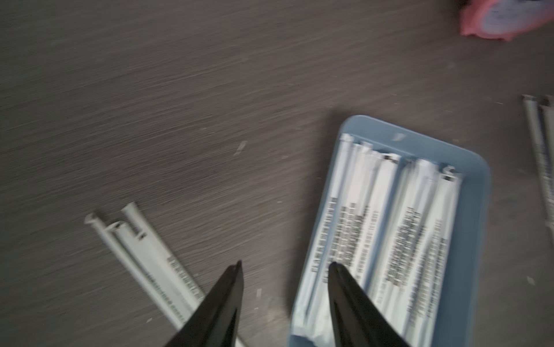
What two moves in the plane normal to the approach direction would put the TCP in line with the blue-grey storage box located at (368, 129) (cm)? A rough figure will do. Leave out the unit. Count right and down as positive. (11, -2)
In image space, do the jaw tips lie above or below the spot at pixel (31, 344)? above
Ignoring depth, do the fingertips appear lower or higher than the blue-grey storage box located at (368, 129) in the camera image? lower
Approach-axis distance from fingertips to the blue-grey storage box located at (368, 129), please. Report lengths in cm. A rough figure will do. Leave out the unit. 17
